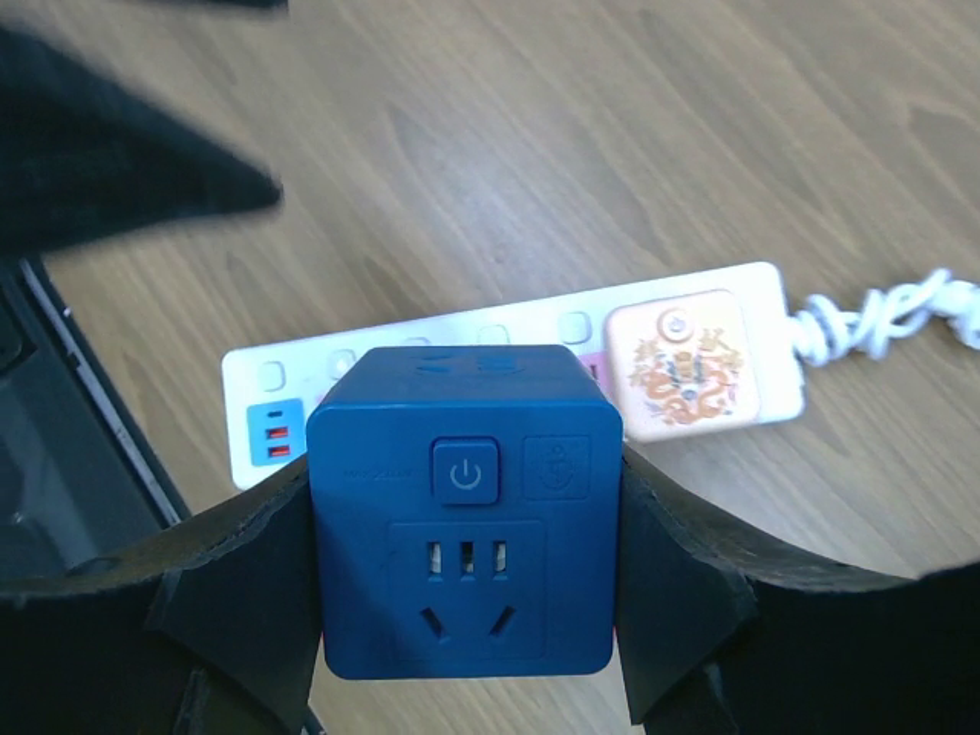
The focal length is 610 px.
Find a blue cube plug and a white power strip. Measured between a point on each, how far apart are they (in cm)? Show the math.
Blue cube plug: pixel (464, 463), depth: about 11.0 cm
White power strip: pixel (280, 382), depth: about 33.4 cm
Gap across the image: about 11.2 cm
Depth gap = 33.4 - 11.0 = 22.4 cm
Distance = sqrt(gap across the image^2 + depth gap^2) = sqrt(11.2^2 + 22.4^2) = 25.0 cm
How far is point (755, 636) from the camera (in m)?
0.06
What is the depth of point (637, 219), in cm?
33.6
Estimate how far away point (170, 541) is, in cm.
8.6
